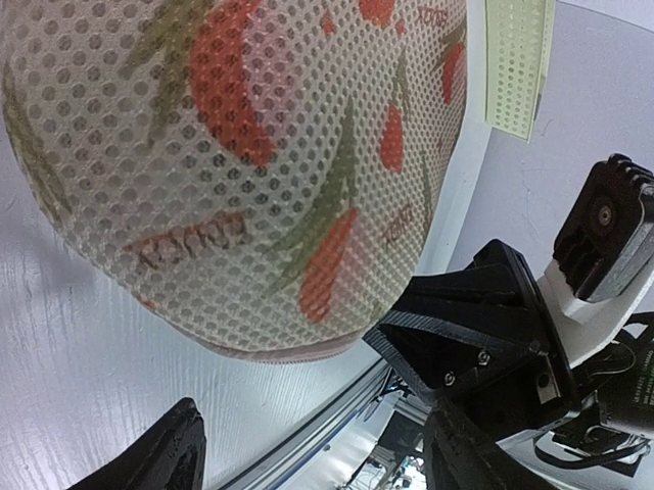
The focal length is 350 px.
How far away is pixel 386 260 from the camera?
0.369ft

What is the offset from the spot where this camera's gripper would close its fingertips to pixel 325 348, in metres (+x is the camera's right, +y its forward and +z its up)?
(0.003, 0.008, 0.020)

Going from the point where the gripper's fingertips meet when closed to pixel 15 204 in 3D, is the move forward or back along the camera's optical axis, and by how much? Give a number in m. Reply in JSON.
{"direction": "back", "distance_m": 0.020}

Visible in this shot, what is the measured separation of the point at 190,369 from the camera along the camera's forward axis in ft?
0.537

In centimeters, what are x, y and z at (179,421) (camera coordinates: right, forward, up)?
(-3.6, 7.7, -4.7)

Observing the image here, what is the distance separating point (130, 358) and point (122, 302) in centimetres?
2.9

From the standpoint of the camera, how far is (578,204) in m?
0.117

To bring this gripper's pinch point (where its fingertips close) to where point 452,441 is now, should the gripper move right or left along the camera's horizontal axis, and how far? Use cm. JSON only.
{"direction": "right", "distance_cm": 3.5}

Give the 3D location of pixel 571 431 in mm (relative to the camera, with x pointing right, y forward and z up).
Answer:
(183, 179, -139)

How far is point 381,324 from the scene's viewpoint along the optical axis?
14.2 cm

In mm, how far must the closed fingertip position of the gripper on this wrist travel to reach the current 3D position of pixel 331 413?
328

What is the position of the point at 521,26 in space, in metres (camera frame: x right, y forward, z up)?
(0.260, 0.337, 0.274)

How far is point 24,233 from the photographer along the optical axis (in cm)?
7.8

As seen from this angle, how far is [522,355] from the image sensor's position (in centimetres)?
12.3

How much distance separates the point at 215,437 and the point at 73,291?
0.161 metres

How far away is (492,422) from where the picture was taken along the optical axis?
0.132 m

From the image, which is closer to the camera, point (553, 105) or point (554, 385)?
point (554, 385)

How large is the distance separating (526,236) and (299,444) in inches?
23.16

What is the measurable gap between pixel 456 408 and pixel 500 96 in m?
0.527

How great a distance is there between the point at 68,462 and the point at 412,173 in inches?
7.69

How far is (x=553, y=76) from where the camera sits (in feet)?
1.820

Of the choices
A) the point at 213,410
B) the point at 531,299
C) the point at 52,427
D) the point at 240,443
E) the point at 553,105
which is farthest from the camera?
the point at 553,105

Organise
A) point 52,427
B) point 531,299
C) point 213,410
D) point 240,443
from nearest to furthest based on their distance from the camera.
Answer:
point 52,427
point 531,299
point 213,410
point 240,443

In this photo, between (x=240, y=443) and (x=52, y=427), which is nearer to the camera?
(x=52, y=427)

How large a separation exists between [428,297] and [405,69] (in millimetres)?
87

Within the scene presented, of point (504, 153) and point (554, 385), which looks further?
point (504, 153)

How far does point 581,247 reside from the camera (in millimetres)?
113
